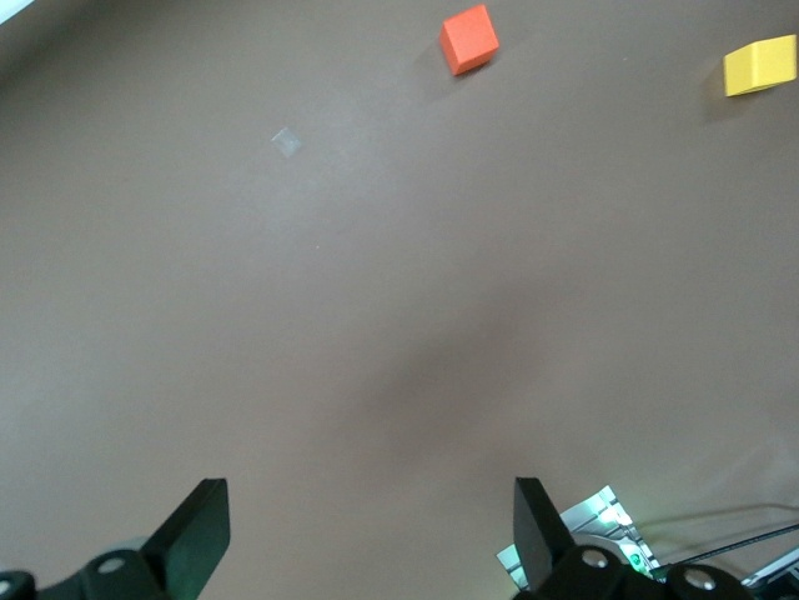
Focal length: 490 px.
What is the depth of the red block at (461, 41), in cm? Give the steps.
Actual span: about 5.8 cm
Edges: (444, 49), (493, 29)
Apparent span = sqrt((493 - 444)^2 + (49 - 29)^2) = 53 px
Depth = focal length * actual span / apparent span = 490 * 5.8 / 53 = 53.6 cm
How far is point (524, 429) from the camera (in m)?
0.681
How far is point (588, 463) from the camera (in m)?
0.697
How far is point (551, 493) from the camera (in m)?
0.703
